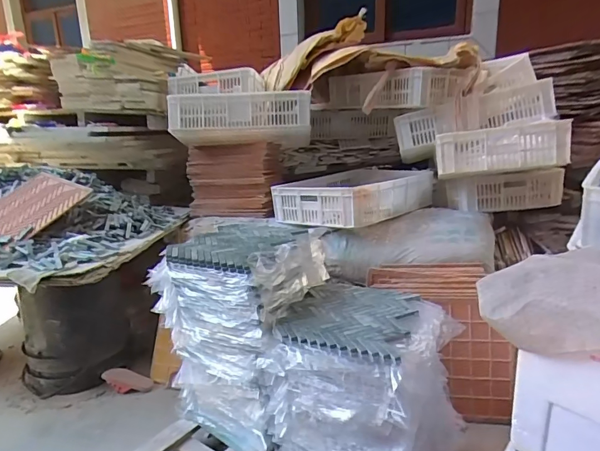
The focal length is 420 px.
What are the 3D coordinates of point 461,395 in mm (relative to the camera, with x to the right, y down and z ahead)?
(408, 428, 1053)

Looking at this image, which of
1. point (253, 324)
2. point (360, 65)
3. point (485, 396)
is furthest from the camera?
point (360, 65)

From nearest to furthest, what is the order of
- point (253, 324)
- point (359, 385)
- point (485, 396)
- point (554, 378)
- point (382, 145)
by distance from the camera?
point (554, 378), point (359, 385), point (253, 324), point (485, 396), point (382, 145)

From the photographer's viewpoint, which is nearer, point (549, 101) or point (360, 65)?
point (549, 101)

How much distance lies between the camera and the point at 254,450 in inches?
35.59

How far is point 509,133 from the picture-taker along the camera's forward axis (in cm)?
134.4

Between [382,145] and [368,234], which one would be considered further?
[382,145]

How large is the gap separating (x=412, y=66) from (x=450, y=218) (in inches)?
22.45

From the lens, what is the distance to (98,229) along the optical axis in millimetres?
1185

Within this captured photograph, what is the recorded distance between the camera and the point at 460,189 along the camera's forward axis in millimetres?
1551

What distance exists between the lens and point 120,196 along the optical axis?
1313 mm

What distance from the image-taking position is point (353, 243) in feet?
4.387

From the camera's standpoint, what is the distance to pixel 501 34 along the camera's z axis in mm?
2148

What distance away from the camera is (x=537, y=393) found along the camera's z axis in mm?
646

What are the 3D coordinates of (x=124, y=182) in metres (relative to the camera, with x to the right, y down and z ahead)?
(-0.710, -0.175, 1.686)

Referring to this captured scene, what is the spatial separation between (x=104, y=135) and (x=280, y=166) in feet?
2.076

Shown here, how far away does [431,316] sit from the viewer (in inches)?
33.35

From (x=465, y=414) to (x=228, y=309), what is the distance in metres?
0.677

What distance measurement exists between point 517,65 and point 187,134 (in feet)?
3.906

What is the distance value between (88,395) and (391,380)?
0.912 m

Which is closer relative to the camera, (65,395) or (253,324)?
(253,324)

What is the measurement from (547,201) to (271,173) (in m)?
1.047

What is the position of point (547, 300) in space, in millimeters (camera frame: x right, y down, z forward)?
(360, 110, 608)
